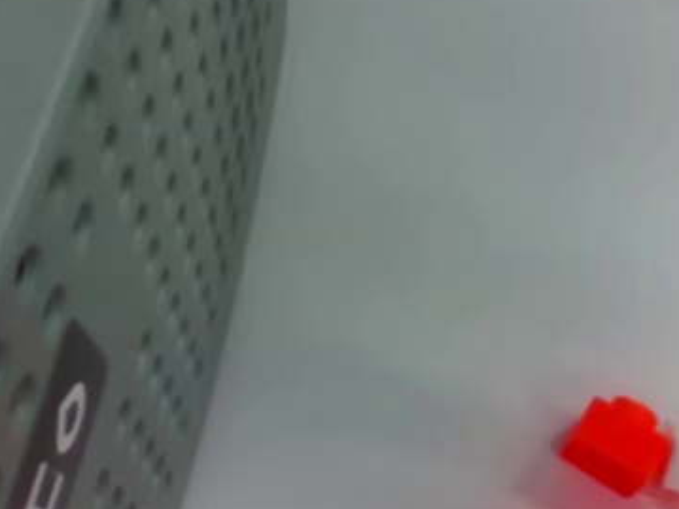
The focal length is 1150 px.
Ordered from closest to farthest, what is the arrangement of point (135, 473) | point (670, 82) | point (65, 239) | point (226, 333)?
point (65, 239), point (135, 473), point (226, 333), point (670, 82)

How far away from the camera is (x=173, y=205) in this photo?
0.16 m

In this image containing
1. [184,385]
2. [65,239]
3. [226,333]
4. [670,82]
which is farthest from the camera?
[670,82]

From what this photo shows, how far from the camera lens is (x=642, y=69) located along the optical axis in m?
0.27

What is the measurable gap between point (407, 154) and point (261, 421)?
0.07 m

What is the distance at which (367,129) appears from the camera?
262 millimetres

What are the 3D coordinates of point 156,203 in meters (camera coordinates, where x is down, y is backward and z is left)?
(-0.007, -0.152, 0.024)

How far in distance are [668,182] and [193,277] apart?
119 millimetres

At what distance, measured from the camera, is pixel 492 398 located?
23.8 centimetres

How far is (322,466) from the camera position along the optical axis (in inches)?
9.15

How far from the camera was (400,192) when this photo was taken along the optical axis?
0.26 meters

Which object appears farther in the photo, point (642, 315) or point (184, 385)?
point (642, 315)

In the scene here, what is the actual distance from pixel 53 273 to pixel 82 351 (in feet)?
0.06

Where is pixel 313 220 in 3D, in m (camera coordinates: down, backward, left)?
(-0.007, -0.253, 0.006)

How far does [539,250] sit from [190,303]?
0.09m

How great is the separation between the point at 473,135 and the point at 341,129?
3.0 cm

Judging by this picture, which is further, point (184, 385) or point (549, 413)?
point (549, 413)

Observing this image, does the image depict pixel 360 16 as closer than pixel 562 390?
No

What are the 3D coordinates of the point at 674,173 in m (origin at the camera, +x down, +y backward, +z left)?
(-0.018, -0.258, -0.072)

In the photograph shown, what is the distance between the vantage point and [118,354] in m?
0.15

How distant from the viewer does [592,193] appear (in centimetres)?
25.6

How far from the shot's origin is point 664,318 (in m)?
0.24
